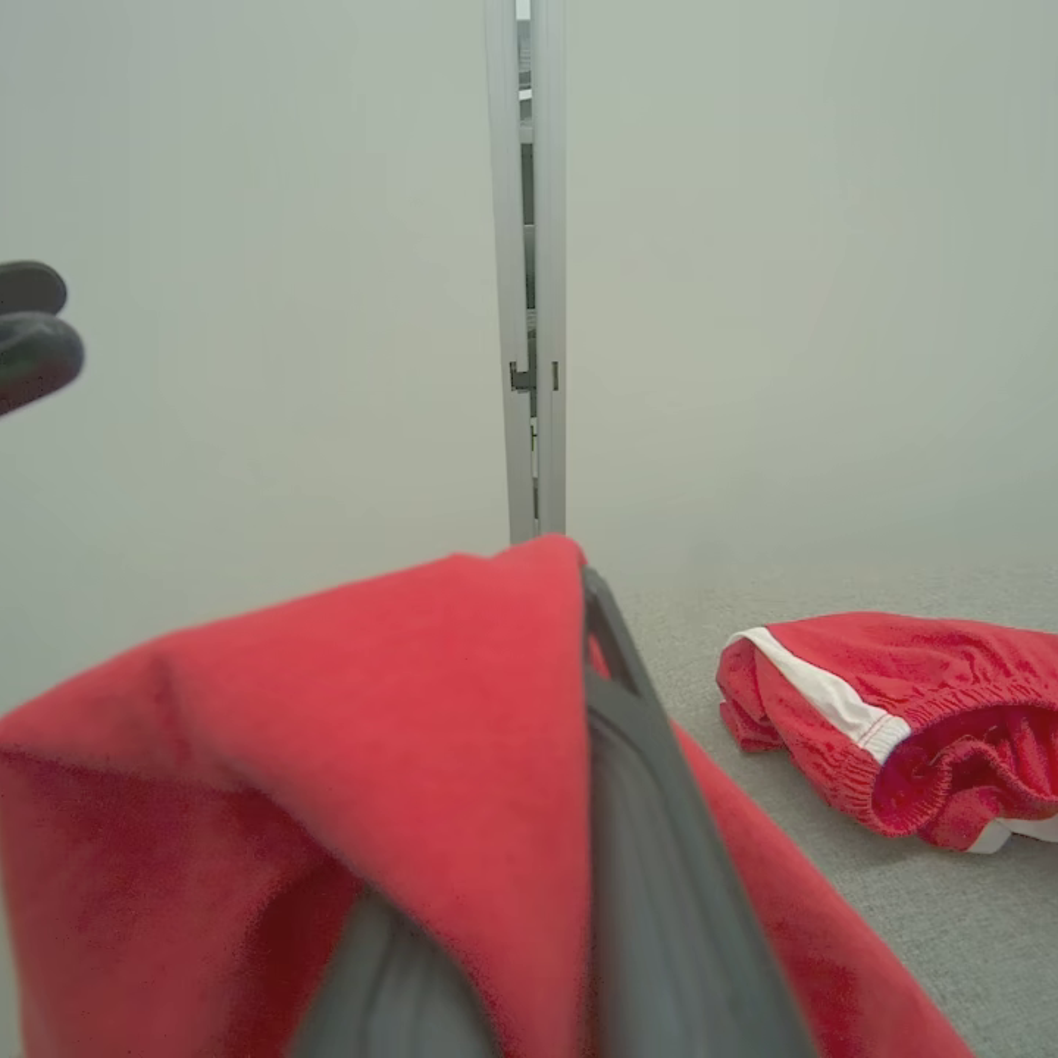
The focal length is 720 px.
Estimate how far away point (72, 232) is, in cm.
75.1
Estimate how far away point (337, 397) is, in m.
0.852
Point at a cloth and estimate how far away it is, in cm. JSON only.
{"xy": [973, 732], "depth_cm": 31.6}
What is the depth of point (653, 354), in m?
0.887
